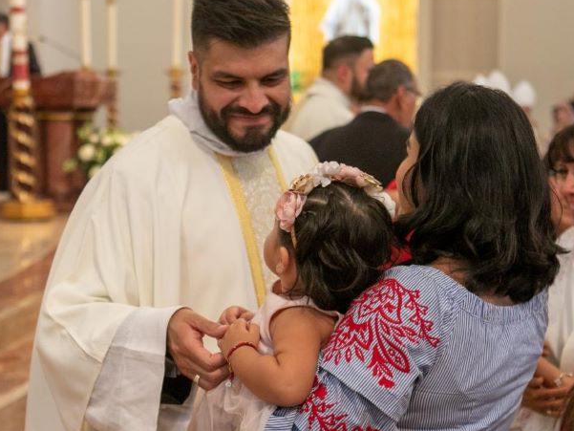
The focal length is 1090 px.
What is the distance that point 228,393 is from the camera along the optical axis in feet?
6.93

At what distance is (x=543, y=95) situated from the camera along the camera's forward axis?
1471cm

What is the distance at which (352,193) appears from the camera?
2023mm

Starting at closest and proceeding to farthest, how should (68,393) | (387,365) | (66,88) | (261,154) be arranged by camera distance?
(387,365)
(68,393)
(261,154)
(66,88)

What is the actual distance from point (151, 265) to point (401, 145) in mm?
2120

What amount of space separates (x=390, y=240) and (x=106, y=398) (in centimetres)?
85

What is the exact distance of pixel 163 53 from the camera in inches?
599

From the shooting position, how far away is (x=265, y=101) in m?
2.79

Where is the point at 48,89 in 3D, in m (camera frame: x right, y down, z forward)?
(-2.19, -1.15, 10.13)

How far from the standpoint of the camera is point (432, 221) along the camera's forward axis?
190 cm

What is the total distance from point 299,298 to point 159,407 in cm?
60

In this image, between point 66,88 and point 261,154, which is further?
point 66,88

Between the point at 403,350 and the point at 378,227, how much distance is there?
27 cm

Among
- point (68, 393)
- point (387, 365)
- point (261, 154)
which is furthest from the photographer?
point (261, 154)

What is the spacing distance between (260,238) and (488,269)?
1093mm

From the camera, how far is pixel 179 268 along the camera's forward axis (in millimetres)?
2733

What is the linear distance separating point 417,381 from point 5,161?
10501 mm

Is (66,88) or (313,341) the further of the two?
(66,88)

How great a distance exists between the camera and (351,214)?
6.52ft

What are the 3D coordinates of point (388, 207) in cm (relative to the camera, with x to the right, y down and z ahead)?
(19, -1, 206)

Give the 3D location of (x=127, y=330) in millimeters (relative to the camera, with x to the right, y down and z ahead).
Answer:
(-359, 258, 2461)

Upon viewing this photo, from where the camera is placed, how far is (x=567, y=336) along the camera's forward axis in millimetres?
3033

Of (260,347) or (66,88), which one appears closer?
(260,347)
